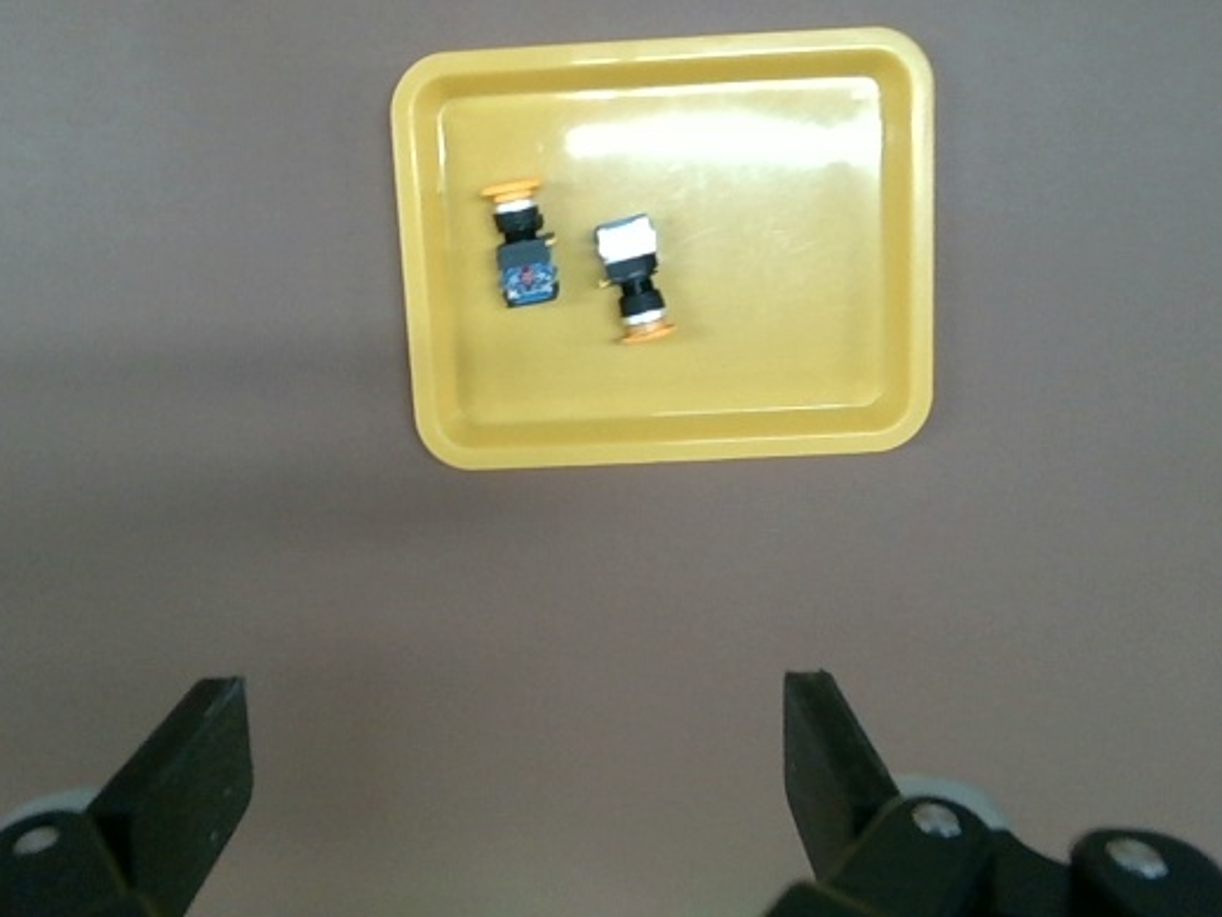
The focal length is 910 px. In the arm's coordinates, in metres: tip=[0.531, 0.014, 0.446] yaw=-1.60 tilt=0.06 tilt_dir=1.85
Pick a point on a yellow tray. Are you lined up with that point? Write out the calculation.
Yellow tray: pixel (426, 259)
Spot straight below the gripper: (594, 354)
Error right in the picture ≈ -0.106 m
Error up in the picture ≈ 0.065 m
Picture right, in the arm's axes = (cos(yaw), sin(yaw)) = (cos(-1.60), sin(-1.60)) = (-0.029, -1.000)
Picture up, in the arm's axes = (-sin(yaw), cos(yaw)) = (1.000, -0.029)
Move = error right · picture right + error up · picture up = -0.106 · (-0.029, -1.000) + 0.065 · (1.000, -0.029) = (0.068, 0.104) m
Target = tip + move = (0.531, 0.014) + (0.068, 0.104) = (0.599, 0.118) m
Length of the move = √(0.068² + 0.104²) = 0.124 m
Lined up (within 0.02 m)? 0.124 ≥ 0.02, so no
